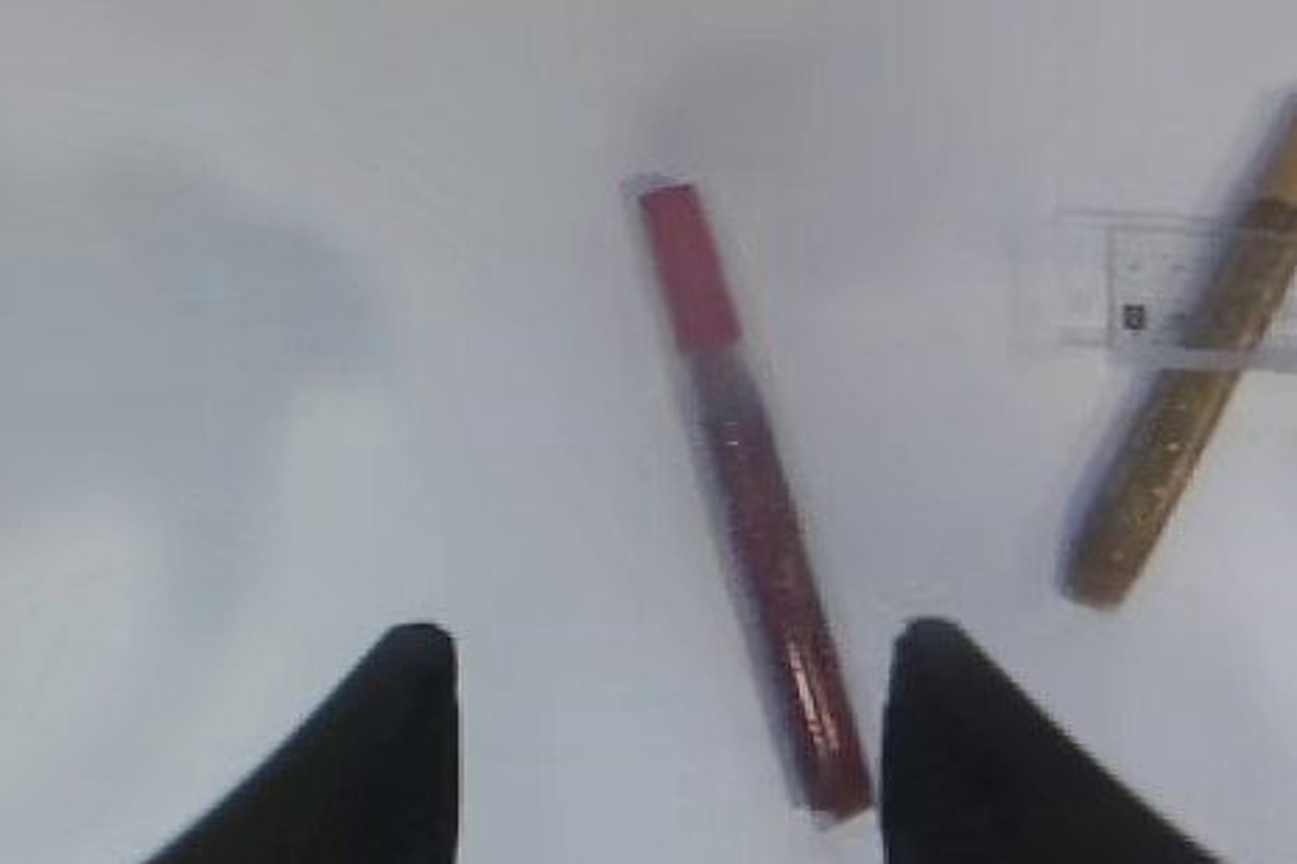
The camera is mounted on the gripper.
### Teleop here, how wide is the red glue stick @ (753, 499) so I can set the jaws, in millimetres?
16 millimetres

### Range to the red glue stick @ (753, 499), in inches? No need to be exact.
11 inches

